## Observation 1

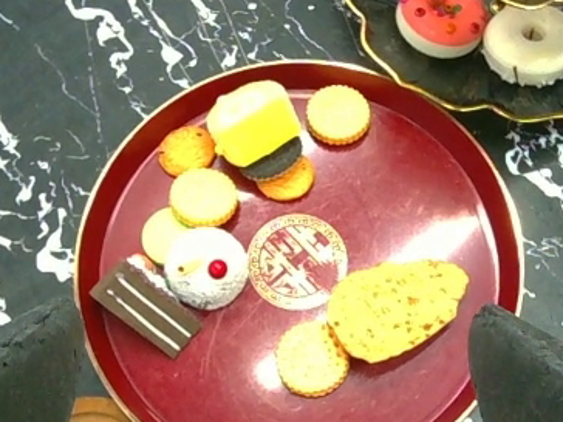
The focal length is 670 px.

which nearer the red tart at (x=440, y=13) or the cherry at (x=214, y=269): the cherry
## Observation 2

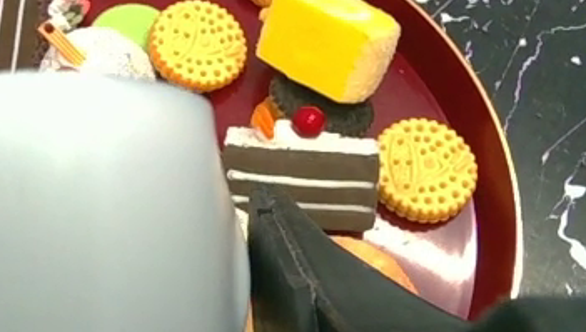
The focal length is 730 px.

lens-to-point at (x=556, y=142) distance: 358 mm
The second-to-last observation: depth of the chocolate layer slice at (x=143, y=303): 434 mm
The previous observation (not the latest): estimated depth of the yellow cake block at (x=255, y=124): 462 mm
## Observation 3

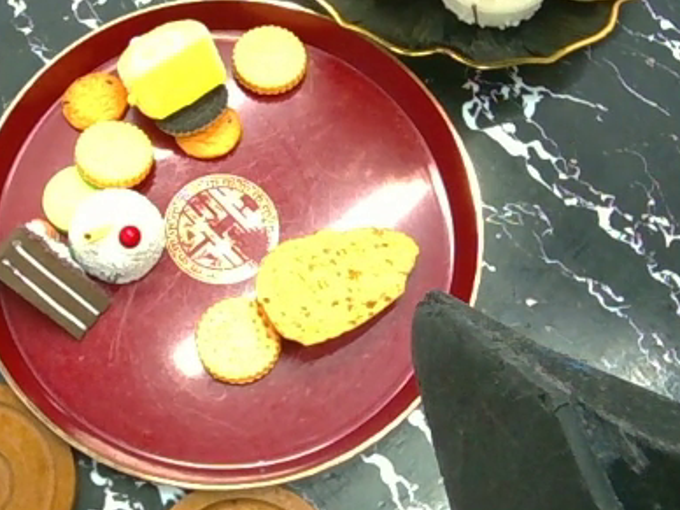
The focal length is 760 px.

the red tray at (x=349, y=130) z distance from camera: 486 mm
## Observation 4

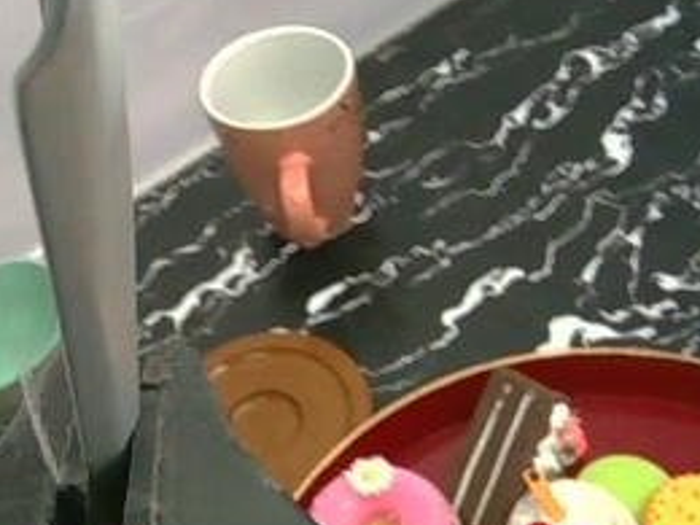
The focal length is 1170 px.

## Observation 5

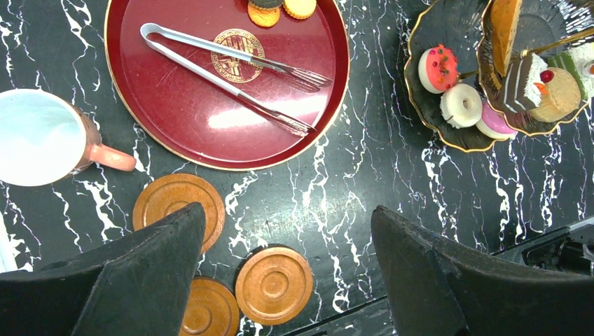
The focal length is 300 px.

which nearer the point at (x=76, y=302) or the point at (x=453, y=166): the point at (x=76, y=302)
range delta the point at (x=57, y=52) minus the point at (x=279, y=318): -75 mm
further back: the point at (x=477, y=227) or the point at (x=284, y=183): the point at (x=477, y=227)
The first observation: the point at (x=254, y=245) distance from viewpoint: 477 mm
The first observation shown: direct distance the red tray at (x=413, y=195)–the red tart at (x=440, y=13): 139 mm
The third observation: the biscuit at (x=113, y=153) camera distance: 445 mm
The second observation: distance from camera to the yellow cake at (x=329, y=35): 310 mm
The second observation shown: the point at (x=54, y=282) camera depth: 66 mm
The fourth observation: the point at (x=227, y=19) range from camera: 760 mm
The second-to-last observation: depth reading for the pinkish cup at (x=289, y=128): 584 mm
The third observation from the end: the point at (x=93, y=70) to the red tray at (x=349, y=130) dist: 171 mm
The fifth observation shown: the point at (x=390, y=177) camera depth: 475 mm
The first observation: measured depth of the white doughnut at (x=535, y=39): 497 mm
